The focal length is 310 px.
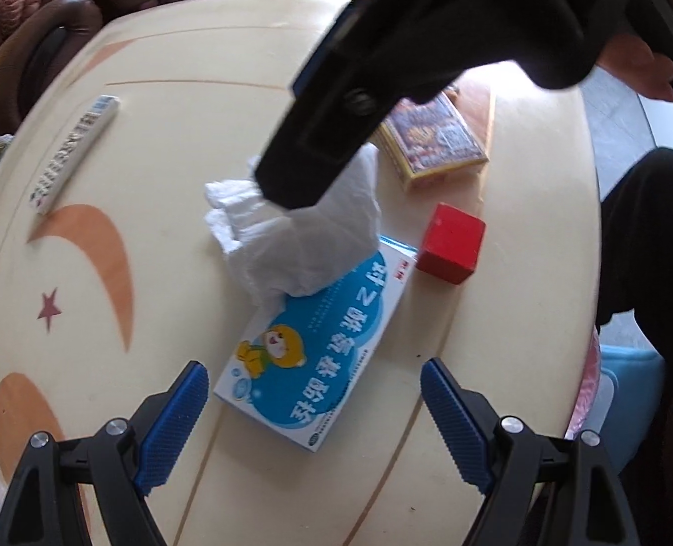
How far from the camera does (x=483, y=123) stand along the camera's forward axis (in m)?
0.211

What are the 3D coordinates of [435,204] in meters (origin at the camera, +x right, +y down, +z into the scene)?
(0.065, -0.045, 0.191)

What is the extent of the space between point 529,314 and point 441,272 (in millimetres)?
73

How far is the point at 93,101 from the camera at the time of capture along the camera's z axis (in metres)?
0.247

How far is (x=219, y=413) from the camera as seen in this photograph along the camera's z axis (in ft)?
0.524

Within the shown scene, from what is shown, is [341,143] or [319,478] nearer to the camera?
[341,143]

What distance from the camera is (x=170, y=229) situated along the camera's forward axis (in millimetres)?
192

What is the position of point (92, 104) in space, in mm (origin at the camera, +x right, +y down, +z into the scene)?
(-294, -215, 245)

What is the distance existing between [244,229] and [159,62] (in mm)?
304

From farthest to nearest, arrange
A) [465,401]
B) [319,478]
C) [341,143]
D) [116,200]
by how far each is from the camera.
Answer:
[116,200] > [319,478] > [465,401] > [341,143]

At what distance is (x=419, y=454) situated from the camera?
0.497 ft

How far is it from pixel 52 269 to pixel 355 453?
0.291m

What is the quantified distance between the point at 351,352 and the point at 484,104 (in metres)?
0.234

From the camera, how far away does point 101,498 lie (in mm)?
37

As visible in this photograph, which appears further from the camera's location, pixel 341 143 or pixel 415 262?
pixel 415 262

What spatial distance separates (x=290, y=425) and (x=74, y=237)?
0.241 m

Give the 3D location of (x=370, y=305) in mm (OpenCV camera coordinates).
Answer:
(17, 16, 151)

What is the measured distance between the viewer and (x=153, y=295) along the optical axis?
0.589 ft

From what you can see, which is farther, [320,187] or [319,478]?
[319,478]

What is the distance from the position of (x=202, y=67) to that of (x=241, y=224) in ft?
0.768

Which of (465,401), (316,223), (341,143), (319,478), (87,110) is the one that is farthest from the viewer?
(87,110)

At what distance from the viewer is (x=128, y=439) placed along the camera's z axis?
0.194 ft

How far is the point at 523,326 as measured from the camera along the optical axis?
0.555 ft
